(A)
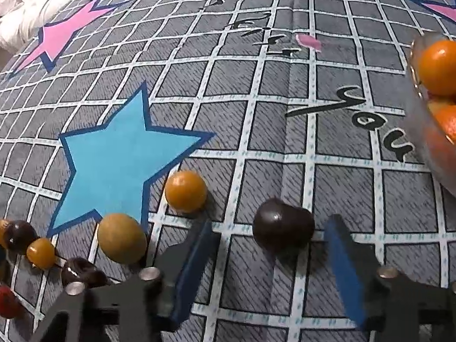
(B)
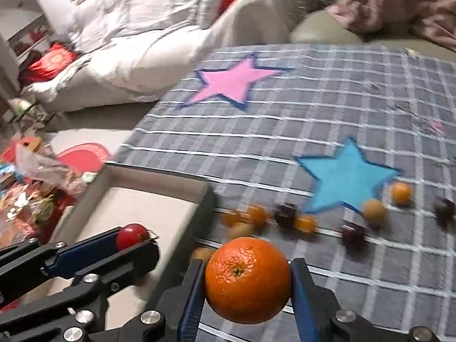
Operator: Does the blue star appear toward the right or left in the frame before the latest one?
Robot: left
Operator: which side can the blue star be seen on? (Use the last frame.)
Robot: right
